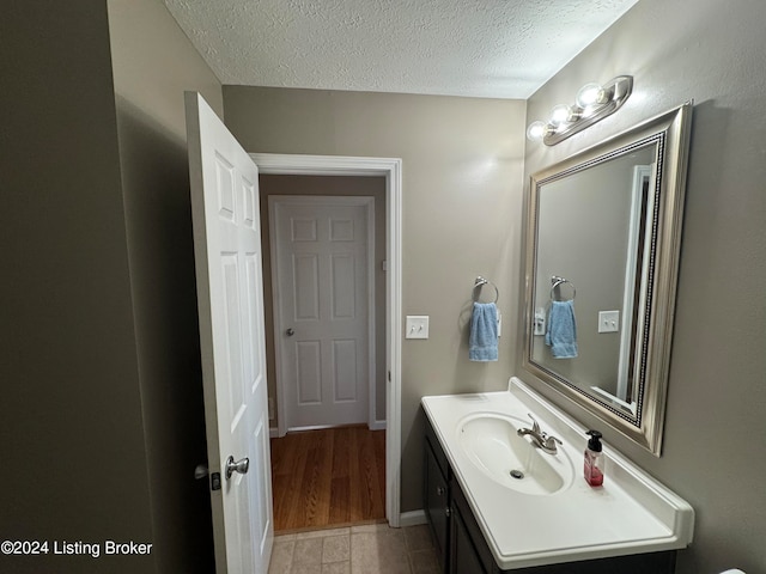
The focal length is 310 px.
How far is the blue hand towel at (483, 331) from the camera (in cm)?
157.0
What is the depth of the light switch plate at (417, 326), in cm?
162.3
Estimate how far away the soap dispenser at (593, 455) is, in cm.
100.8
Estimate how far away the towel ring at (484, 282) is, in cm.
163.8
